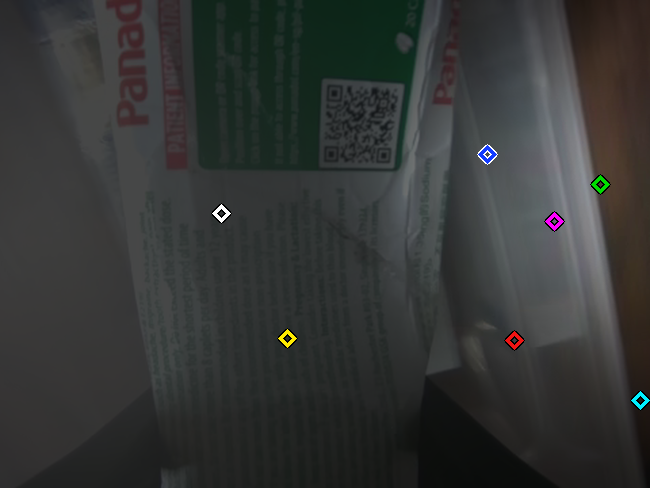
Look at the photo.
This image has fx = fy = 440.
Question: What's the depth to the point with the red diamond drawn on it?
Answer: 189 mm

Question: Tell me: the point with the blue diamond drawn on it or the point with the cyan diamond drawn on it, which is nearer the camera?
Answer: the point with the blue diamond drawn on it

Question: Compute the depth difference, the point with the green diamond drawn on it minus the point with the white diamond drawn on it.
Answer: 105 mm

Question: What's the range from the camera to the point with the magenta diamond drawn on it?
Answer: 174 mm

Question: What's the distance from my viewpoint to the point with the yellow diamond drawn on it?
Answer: 70 mm

